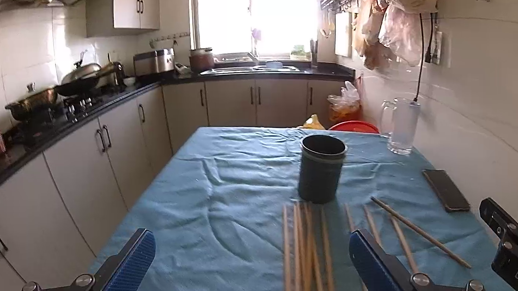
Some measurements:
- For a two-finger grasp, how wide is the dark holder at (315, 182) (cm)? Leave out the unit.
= 6.9
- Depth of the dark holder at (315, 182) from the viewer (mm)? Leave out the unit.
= 376
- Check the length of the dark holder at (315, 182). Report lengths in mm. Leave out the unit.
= 125
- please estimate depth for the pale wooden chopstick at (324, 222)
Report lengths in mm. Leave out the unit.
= 347
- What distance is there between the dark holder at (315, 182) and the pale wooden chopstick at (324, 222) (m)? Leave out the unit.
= 0.070
